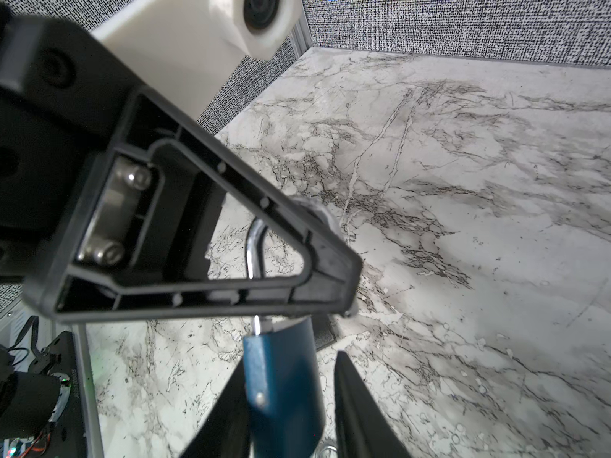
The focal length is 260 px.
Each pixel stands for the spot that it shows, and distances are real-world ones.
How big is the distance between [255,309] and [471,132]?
1.249 ft

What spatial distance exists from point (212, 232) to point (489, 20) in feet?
1.739

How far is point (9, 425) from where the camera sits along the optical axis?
0.284 metres

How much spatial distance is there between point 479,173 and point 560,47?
0.782 feet

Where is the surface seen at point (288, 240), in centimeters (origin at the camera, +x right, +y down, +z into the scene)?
(-0.5, 0.3, 7.0)

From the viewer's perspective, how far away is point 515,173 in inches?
11.44

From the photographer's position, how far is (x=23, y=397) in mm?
291

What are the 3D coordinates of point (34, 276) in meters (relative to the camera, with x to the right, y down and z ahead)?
(-0.073, 0.012, 0.067)

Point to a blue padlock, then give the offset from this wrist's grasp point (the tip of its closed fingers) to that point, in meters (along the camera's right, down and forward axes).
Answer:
(281,392), offset (-0.002, -0.005, -0.025)

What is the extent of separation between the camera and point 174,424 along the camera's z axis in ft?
0.901

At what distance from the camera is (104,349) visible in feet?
1.183

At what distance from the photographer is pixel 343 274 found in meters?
0.068

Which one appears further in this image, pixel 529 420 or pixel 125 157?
pixel 529 420

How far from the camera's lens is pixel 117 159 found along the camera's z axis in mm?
67

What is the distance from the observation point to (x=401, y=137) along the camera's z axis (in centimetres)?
37.5

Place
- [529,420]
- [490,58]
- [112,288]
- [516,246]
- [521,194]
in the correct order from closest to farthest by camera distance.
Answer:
[112,288]
[529,420]
[516,246]
[521,194]
[490,58]

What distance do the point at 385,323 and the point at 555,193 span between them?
0.210 meters
